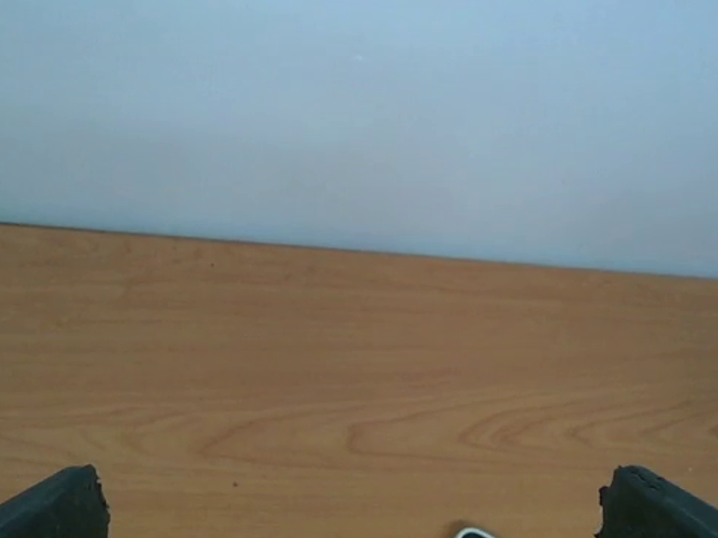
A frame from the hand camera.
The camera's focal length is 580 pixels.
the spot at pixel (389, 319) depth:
51.2cm
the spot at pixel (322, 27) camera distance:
41.3cm
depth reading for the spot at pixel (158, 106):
44.3cm
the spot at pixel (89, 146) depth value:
46.2cm
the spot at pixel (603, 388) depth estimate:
50.9cm
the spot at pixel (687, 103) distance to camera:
49.4cm
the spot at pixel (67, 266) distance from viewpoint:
47.4cm
